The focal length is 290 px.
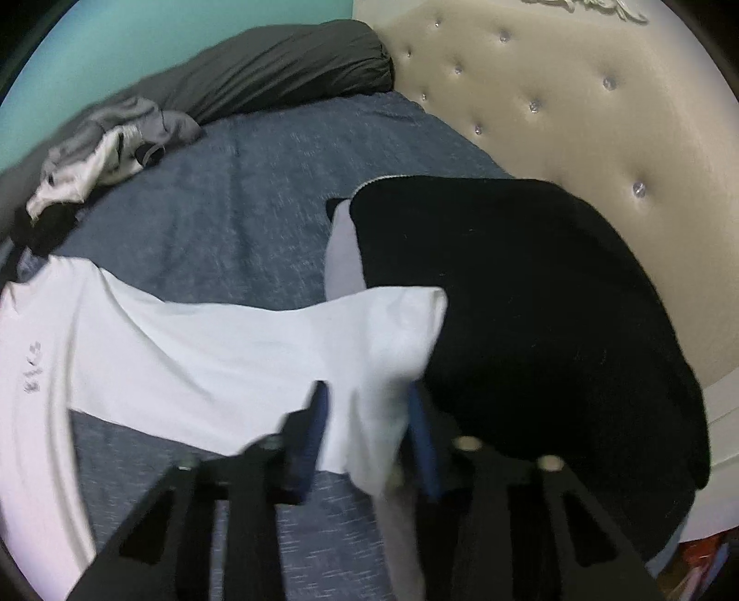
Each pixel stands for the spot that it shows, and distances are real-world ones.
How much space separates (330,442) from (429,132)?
506 millimetres

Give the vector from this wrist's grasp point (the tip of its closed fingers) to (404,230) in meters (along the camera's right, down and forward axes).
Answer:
(0.021, -0.092, 0.044)

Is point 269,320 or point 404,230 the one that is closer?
point 404,230

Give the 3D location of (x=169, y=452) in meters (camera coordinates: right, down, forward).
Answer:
(-0.166, 0.111, 0.176)

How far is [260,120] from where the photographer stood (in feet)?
1.56

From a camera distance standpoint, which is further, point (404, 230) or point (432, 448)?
point (404, 230)

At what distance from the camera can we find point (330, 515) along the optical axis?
0.17m

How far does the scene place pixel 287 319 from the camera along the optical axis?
9.36 inches

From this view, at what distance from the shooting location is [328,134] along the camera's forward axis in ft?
1.41

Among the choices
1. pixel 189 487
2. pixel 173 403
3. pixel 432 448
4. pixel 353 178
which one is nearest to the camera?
pixel 189 487

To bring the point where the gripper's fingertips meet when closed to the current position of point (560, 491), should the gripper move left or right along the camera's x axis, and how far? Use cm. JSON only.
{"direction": "right", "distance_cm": 5.0}

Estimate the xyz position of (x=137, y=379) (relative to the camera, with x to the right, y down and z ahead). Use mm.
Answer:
(-212, 56, 196)

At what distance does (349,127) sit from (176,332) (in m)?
0.45

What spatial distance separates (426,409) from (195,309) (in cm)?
24.1

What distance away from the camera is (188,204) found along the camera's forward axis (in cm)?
33.3

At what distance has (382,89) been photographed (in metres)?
0.54

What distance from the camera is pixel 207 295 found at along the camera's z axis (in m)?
0.25

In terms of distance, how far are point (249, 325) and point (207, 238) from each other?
0.15m

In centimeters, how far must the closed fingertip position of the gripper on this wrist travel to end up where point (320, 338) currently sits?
9.8

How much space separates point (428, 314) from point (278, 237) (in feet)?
0.73

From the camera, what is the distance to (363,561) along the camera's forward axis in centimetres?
14.8

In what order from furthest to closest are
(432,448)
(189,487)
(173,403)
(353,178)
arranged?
(353,178) → (173,403) → (432,448) → (189,487)

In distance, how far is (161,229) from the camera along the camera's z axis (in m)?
0.31

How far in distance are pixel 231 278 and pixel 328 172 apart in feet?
0.68

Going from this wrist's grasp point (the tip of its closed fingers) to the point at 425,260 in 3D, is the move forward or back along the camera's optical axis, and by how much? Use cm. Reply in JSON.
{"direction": "forward", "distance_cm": 2.8}

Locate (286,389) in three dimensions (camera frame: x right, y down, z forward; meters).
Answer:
(-0.061, 0.052, 0.201)

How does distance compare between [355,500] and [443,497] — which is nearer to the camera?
[443,497]
